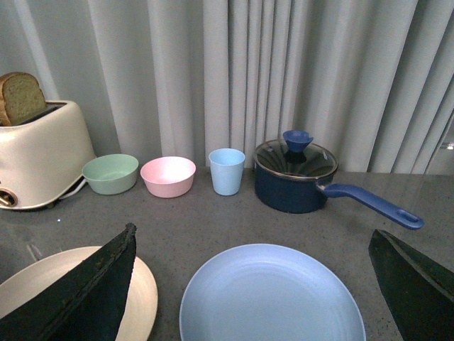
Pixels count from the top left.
Question: How far across, left or right, is the pot handle from the jaws (inches)? No need to be exact. Digits only. Use signs: + is right.
Answer: 9

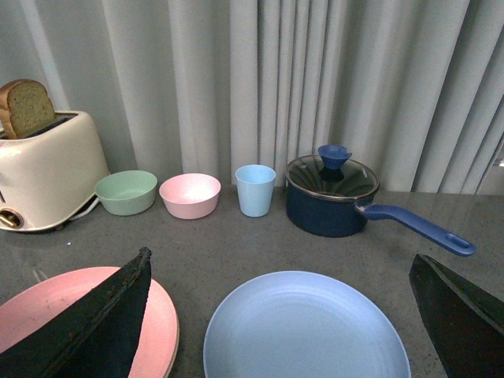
Question: How far across, left or right, is the pink plate at (x=169, y=326) from the jaws (inches)? No need to be exact. Digits only. Positive means right.
Answer: -4

